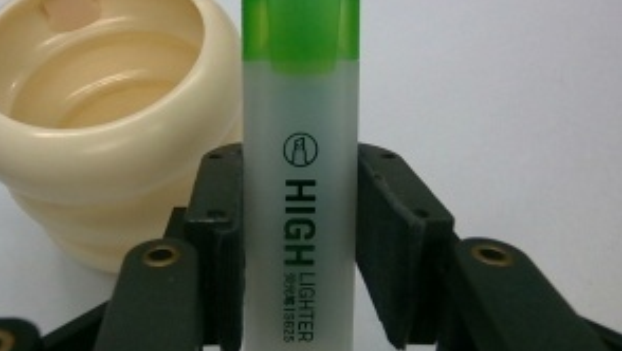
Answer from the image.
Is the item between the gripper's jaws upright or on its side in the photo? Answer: Upright
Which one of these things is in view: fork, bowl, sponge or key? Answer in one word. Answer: Bowl
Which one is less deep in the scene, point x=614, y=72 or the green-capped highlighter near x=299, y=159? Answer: The green-capped highlighter near x=299, y=159.
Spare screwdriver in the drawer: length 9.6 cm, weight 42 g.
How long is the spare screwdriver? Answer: 9.6 cm
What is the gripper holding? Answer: A highlighter
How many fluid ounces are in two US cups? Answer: There are 16 US fluid ounces in two US cups.
